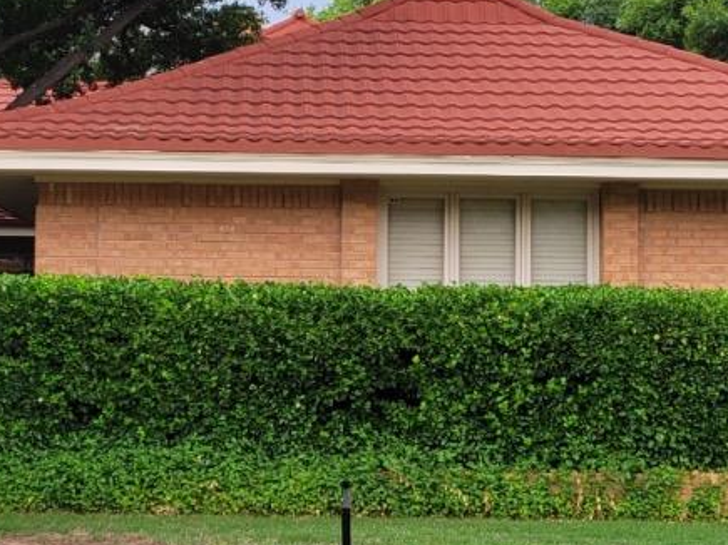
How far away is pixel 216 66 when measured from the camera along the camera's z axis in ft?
46.8

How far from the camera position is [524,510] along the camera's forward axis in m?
11.3

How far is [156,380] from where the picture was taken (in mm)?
11711

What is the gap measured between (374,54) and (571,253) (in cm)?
265

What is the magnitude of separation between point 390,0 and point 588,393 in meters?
5.24

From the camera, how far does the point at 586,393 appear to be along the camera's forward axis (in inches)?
461

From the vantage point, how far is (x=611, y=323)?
1166 centimetres

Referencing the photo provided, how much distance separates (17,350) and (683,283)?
563cm

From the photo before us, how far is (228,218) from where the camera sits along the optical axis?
44.1ft

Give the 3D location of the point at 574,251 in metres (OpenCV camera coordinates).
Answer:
(1.84, -0.19, 13.81)

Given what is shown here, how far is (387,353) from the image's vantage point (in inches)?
460

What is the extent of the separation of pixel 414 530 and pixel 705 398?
8.89 ft

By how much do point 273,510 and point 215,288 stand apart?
1731mm

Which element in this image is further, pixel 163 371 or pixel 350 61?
pixel 350 61

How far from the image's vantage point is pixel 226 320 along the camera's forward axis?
11.7m

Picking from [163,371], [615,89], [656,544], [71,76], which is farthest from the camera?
[71,76]

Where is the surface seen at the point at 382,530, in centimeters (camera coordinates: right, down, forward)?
(12, 167, 1033)

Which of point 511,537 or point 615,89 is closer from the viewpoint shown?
point 511,537

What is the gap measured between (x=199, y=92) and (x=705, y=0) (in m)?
10.5

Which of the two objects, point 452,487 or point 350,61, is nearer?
point 452,487

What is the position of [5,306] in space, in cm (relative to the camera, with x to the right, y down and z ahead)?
(-266, 25, 1173)

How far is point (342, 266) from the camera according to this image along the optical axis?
1341 cm

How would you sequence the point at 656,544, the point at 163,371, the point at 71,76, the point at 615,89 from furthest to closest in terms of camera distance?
the point at 71,76
the point at 615,89
the point at 163,371
the point at 656,544
